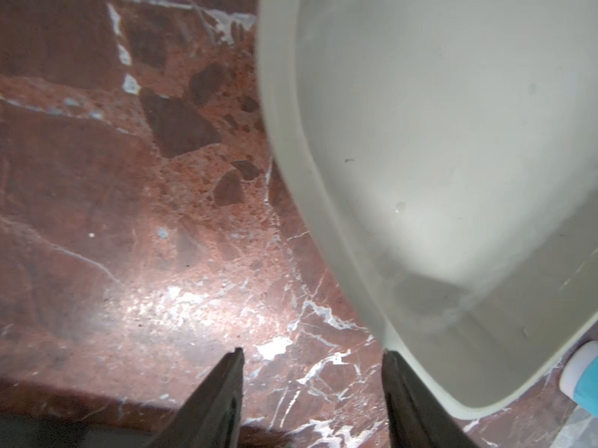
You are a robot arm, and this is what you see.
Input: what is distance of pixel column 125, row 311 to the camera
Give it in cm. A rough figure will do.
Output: 13 cm
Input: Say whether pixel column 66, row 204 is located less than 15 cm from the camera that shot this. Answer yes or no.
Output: yes
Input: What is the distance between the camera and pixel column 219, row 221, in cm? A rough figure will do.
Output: 13 cm
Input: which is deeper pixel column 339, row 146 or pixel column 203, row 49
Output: pixel column 339, row 146
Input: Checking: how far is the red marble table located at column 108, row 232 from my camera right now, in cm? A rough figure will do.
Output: 11 cm
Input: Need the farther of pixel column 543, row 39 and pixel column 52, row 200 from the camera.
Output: pixel column 543, row 39
